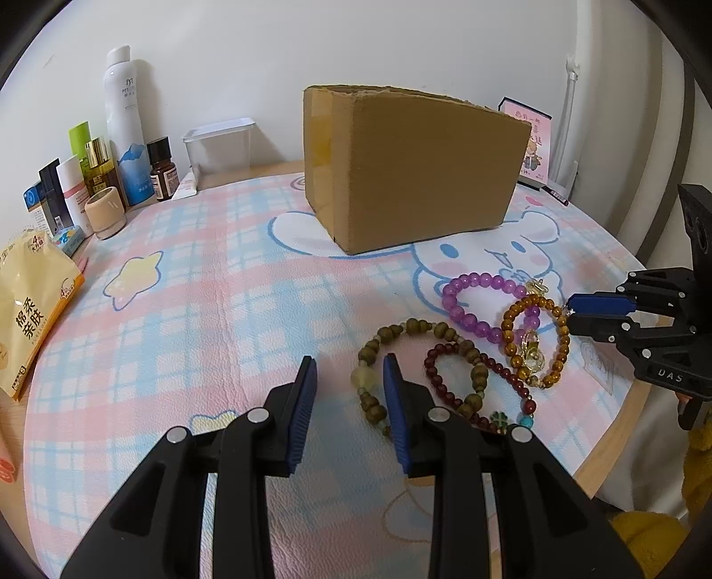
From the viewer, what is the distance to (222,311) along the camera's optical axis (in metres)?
0.152

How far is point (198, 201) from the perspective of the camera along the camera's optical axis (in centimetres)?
26.0

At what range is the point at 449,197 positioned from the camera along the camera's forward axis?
0.192 meters

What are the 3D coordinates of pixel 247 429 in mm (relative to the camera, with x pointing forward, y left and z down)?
(72, 32, 40)

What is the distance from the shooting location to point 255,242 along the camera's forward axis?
203 mm

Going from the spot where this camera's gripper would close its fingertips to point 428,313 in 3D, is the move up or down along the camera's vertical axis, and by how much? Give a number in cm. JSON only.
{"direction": "up", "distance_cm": 2.6}

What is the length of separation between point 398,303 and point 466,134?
12.9 cm

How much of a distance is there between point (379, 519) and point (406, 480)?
0.020m

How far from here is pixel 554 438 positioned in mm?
102

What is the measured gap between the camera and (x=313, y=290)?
169 millimetres

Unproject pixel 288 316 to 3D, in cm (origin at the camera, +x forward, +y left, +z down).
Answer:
(15.3, 3.6, 1.0)

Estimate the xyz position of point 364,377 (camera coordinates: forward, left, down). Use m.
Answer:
(0.127, -0.006, 0.038)

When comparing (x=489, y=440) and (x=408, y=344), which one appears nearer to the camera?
(x=489, y=440)

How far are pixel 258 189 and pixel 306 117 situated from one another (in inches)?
4.70

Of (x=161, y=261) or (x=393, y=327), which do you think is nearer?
(x=393, y=327)

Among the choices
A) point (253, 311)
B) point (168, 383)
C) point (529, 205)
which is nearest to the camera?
point (168, 383)

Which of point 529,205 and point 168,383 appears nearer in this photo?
point 168,383

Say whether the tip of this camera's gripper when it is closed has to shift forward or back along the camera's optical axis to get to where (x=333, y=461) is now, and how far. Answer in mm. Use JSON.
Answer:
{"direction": "back", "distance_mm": 32}

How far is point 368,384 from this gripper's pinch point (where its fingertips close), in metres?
0.012

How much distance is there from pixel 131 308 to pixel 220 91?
325 millimetres

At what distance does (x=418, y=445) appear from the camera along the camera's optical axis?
0.066 metres

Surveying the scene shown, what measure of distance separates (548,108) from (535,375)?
75.9 cm

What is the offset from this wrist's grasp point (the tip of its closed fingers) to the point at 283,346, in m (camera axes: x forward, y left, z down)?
(0.008, 0.035, -0.010)

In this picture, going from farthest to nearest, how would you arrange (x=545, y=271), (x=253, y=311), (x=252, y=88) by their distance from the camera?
1. (x=252, y=88)
2. (x=545, y=271)
3. (x=253, y=311)

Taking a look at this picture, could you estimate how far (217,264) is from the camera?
18.2 cm

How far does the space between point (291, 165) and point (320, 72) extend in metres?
0.158

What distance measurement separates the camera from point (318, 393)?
121mm
